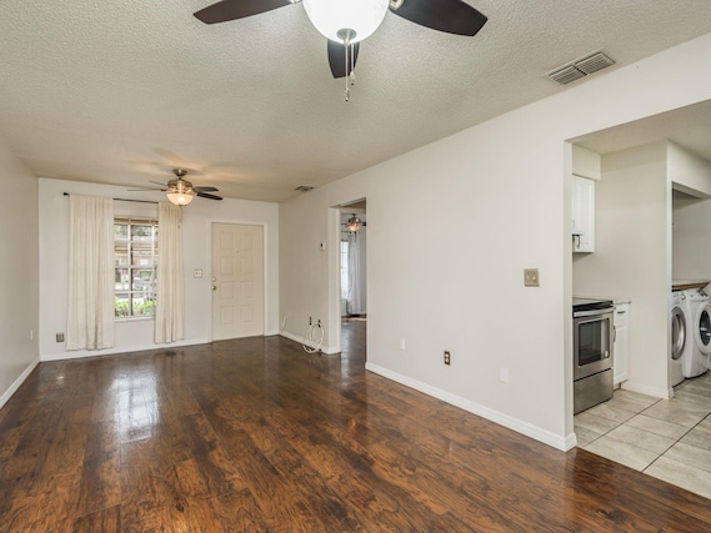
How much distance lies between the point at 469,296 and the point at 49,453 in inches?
131

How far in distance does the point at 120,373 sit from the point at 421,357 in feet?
11.7

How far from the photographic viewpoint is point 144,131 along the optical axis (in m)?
3.27

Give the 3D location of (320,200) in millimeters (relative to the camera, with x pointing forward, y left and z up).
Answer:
(5510, 519, 993)

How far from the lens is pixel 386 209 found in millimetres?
4161

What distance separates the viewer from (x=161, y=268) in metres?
5.70

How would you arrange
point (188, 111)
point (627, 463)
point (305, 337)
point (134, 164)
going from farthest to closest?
point (305, 337)
point (134, 164)
point (188, 111)
point (627, 463)

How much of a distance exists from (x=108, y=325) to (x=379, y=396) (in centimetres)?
422

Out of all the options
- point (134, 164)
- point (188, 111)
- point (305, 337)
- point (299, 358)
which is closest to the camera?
point (188, 111)

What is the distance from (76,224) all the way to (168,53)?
424 centimetres

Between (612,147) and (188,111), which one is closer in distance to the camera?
(188,111)

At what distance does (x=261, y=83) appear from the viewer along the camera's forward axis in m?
2.42

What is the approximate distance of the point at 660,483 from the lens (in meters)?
2.09

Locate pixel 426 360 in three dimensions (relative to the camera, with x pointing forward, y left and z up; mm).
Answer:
(3662, -718, -940)

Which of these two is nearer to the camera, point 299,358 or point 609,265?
point 609,265

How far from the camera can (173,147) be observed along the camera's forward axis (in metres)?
3.72

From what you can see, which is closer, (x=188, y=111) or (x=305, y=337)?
(x=188, y=111)

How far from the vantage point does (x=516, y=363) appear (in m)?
2.84

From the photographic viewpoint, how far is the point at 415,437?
2715 millimetres

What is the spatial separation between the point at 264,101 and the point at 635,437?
3.67 meters

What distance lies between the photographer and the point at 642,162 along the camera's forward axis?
354 cm

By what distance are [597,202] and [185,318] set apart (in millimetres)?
5981

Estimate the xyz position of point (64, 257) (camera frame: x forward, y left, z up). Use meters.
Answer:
(5.19, 4.04, 0.12)
